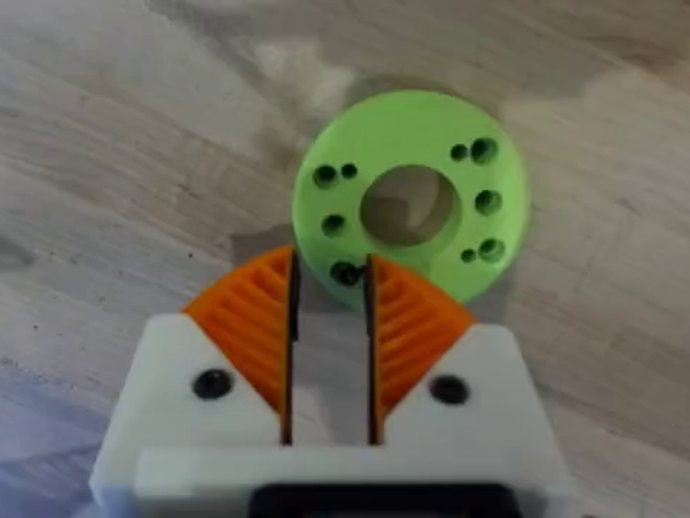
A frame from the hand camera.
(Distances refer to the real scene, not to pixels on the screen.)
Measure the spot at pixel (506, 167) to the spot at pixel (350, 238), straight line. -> Estimated: 63 mm.
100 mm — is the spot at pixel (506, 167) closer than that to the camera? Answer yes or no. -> No
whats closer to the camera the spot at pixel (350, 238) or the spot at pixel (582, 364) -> The spot at pixel (350, 238), it seems.
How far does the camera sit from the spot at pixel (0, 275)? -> Around 228 mm.
